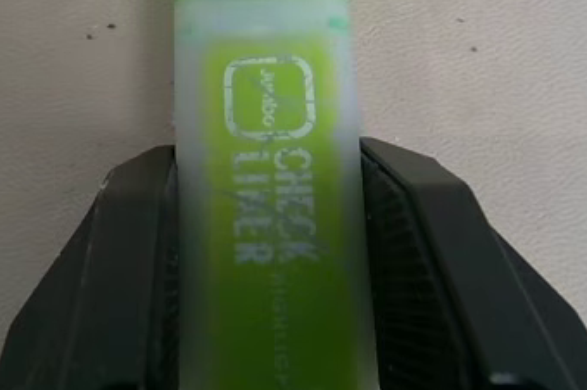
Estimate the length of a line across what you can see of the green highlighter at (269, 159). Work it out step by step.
Real size ≈ 2.3 cm
Edge pixels: (179, 160), (360, 158)
Size in the image = √((360 − 179)² + (160 − 158)²) = 181 px
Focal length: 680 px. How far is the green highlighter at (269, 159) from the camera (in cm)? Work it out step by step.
Distance = focal length × real size / size in the image = 680 × 2.3 / 181 = 8.6 cm
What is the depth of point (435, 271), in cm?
6.4
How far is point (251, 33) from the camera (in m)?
0.089
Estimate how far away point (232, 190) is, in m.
0.084
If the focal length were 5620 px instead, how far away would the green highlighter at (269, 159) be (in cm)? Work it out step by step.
Distance = focal length × real size / size in the image = 5620 × 2.3 / 181 = 71.4 cm
